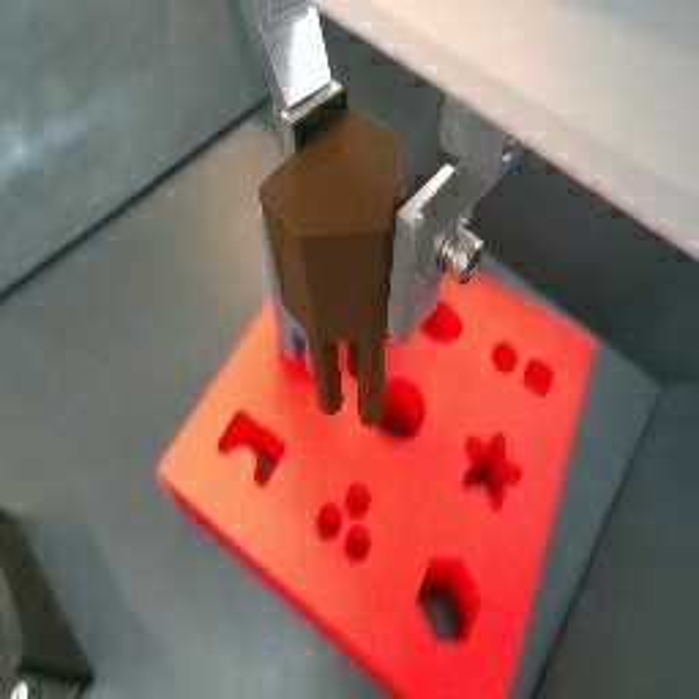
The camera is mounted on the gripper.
depth to the point at x=301, y=402 = 11.7 inches
depth to the point at x=664, y=541 = 10.7 inches
depth to the point at x=544, y=225 = 14.2 inches
